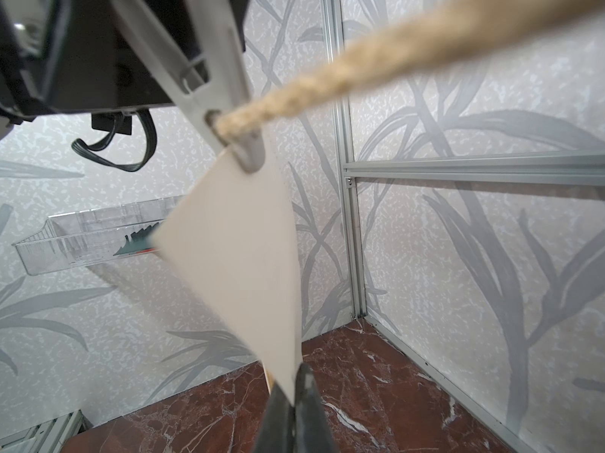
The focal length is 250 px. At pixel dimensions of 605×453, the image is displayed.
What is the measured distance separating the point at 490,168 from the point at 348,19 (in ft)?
1.461

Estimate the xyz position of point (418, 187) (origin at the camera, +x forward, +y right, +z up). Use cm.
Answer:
(49.5, 21.9, 6.9)

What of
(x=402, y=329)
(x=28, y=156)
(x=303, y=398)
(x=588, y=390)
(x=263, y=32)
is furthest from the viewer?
(x=402, y=329)

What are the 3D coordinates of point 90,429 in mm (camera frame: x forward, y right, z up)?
(501, -436, -389)

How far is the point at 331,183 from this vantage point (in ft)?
2.244

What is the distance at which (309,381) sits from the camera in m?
0.081

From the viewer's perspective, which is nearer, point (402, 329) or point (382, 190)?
point (382, 190)

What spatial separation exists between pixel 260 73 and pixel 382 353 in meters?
0.657

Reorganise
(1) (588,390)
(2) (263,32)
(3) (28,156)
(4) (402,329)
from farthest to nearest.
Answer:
(4) (402,329) → (2) (263,32) → (3) (28,156) → (1) (588,390)

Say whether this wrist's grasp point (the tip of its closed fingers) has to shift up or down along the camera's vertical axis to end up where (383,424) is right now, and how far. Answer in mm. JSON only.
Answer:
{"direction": "down", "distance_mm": 266}

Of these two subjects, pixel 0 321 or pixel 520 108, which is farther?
pixel 0 321

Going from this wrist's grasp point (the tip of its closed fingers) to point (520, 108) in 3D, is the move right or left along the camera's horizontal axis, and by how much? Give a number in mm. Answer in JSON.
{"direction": "right", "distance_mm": 274}

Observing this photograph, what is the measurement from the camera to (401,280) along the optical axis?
59.8 centimetres

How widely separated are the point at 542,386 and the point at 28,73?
1.884ft

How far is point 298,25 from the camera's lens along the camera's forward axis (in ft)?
1.912

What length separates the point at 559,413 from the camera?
0.361 metres

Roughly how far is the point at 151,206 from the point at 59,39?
535mm

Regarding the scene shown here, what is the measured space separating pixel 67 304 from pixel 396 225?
71.7 cm

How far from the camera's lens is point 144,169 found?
519 millimetres

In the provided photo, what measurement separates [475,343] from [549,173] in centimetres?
30.2

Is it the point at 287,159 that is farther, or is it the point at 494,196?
the point at 287,159

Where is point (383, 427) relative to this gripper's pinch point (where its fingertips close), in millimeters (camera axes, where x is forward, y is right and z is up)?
(343, 141, -268)

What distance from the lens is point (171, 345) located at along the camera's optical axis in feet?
1.966

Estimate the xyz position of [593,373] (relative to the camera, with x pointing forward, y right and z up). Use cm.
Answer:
(32.0, 34.9, -16.5)

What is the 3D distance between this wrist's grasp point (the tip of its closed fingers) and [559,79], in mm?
400

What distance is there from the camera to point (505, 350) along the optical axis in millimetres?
411

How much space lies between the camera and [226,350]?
2.142ft
